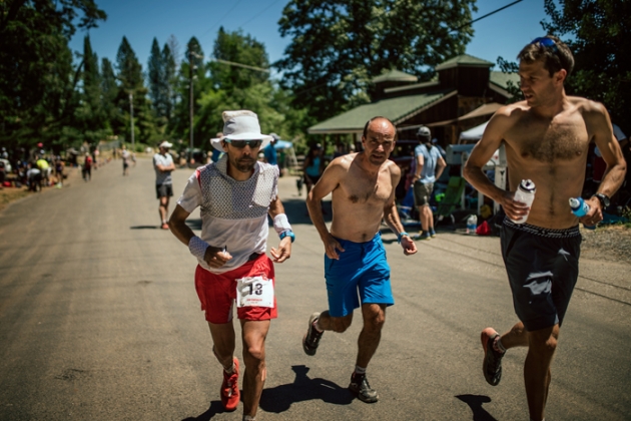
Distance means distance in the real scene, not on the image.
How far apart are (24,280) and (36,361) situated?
3.45 m

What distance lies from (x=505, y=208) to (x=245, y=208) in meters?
1.61

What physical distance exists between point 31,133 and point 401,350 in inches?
1270

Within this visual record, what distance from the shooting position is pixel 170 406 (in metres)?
3.66

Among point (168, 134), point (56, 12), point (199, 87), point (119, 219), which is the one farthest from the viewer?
point (168, 134)

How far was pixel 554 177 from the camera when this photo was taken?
10.2 feet

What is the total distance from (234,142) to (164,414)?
1.83 metres

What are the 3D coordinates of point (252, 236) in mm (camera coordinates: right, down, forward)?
(-417, 170, 3602)

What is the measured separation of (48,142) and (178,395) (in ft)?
117

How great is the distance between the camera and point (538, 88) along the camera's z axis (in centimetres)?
308

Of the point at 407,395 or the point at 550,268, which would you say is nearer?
the point at 550,268

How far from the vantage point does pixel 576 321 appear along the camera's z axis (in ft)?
17.2

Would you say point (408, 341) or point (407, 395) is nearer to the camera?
point (407, 395)

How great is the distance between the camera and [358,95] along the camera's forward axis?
37.2 meters

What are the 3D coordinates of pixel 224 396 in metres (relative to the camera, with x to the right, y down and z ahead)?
(-0.62, 1.27, 3.69)

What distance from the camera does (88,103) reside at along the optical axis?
48.5 m

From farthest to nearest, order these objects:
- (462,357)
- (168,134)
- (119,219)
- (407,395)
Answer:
(168,134), (119,219), (462,357), (407,395)

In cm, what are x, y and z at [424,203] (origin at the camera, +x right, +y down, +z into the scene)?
(207, -12, 1032)

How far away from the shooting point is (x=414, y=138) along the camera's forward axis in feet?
94.0

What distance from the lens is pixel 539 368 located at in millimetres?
3111

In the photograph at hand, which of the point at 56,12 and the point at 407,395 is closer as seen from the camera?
the point at 407,395

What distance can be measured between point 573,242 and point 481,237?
7.71 m

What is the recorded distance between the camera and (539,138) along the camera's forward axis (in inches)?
122
